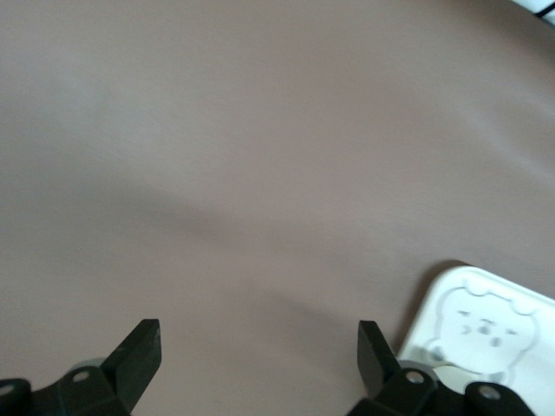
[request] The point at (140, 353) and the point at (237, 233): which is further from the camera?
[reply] the point at (237, 233)
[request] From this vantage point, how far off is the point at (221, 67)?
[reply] 28.5 cm
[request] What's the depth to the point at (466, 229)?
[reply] 30.5 cm
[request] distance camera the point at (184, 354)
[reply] 30.0 cm
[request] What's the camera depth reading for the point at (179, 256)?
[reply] 29.4 cm
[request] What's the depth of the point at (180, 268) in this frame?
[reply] 29.5 cm
